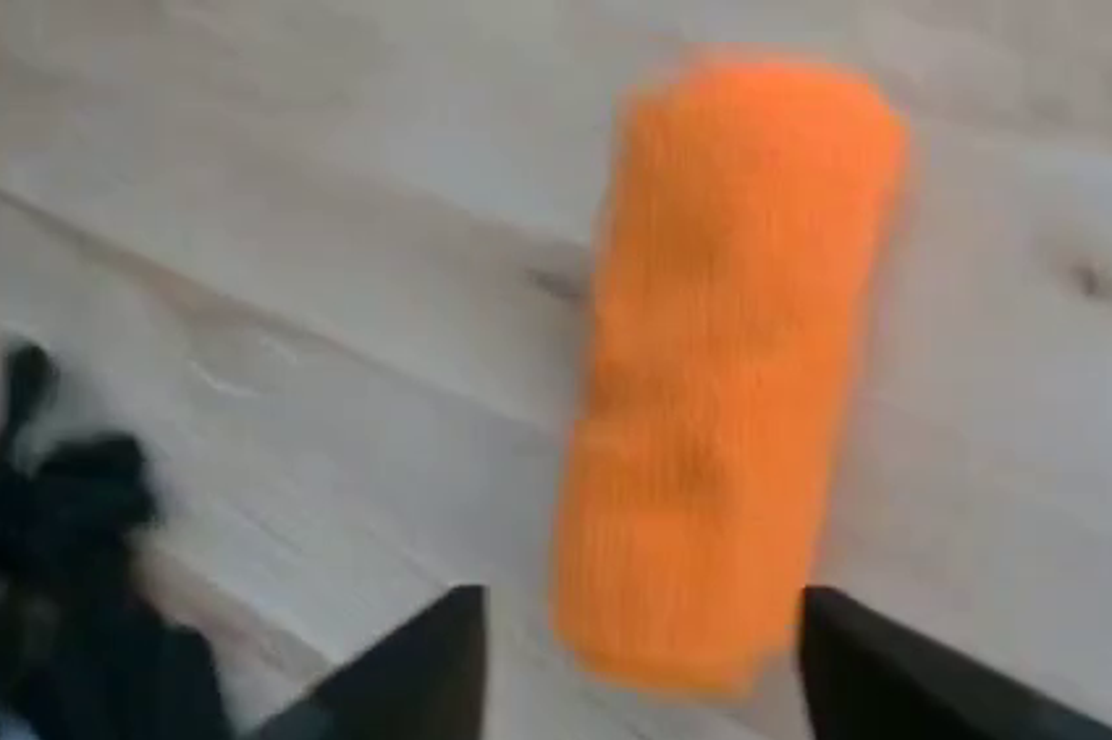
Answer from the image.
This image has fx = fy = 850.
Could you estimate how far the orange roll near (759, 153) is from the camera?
13.4 cm

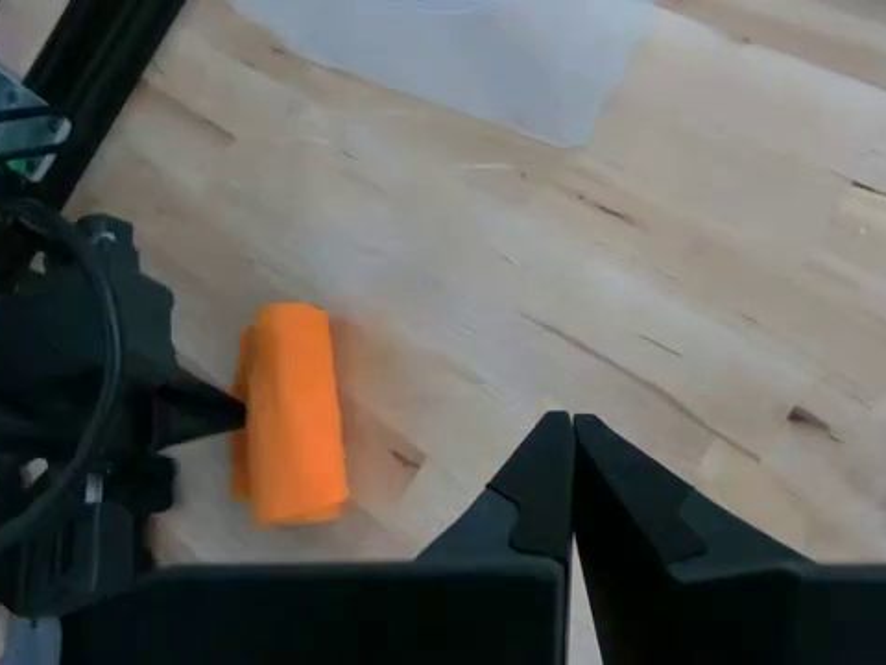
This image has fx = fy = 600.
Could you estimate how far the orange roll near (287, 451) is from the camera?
30.1 cm

